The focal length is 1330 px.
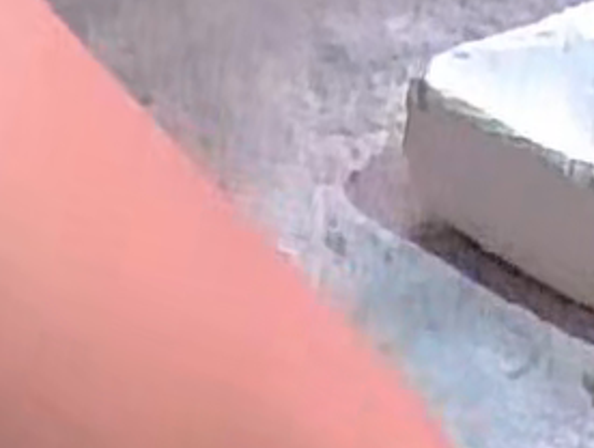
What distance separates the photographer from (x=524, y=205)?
702 millimetres

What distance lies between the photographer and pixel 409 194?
0.743m

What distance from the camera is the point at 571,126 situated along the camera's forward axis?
64.9cm

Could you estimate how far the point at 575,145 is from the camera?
632 mm

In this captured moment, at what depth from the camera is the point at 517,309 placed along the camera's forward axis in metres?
0.690

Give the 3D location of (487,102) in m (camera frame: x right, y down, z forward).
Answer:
(0.094, -0.060, 0.658)

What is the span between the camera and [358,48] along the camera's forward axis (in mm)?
846

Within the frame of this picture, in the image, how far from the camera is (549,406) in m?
0.647

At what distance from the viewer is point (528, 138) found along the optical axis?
0.645m

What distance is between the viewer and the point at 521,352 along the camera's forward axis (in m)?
0.671
